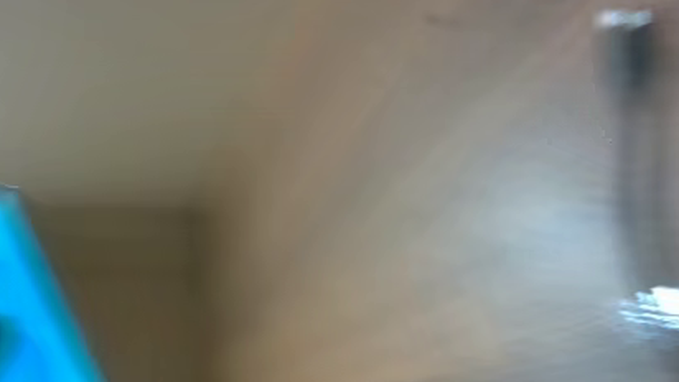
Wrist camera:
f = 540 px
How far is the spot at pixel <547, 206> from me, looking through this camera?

0.276m.

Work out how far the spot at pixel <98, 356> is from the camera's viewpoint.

0.787m.

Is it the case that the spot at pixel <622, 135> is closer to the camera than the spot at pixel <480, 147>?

Yes.

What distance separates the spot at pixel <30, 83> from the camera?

0.571m.

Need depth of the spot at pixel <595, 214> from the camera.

0.253m.

